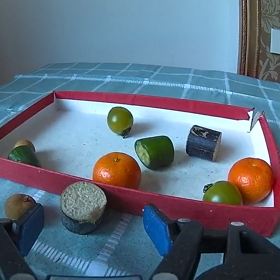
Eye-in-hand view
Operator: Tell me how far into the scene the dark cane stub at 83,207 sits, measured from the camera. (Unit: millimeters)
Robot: Roughly 171 millimeters from the viewpoint.
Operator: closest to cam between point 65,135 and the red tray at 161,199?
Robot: Should be the red tray at 161,199.
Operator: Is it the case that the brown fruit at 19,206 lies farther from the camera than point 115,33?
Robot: No
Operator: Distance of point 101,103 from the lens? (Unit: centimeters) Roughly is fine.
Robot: I'd estimate 37 centimeters.
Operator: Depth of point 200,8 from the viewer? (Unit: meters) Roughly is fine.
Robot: The camera is 0.76 meters from point 200,8.
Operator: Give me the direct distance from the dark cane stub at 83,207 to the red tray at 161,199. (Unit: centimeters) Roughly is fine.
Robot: It comes to 6 centimeters.
